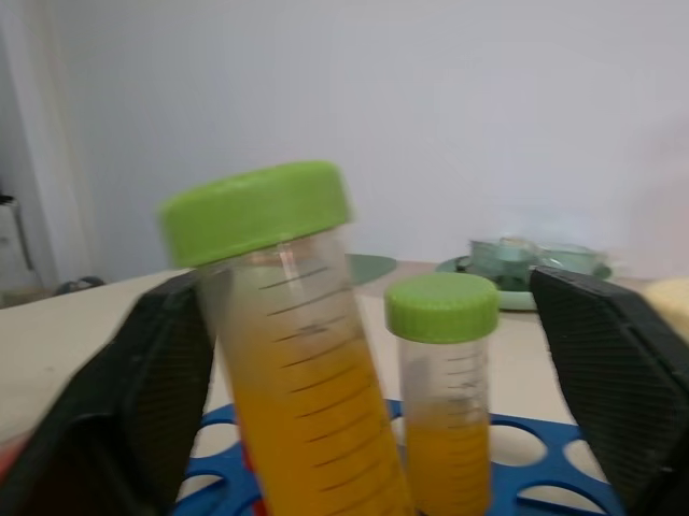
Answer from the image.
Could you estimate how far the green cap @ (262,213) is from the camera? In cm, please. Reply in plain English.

Measured from the camera, the green cap @ (262,213) is 7.5 cm away.

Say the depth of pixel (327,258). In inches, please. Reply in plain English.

From the viewpoint of this photo, pixel (327,258) is 3.2 in away.

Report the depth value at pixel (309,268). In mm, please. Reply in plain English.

Pixel (309,268) sits 80 mm from the camera.

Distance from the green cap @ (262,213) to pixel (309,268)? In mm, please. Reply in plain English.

The direct distance between pixel (309,268) and the green cap @ (262,213) works out to 13 mm.

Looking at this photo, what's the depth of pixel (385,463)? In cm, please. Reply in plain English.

The distance from the camera to pixel (385,463) is 9.2 cm.

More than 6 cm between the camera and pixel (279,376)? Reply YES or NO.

YES

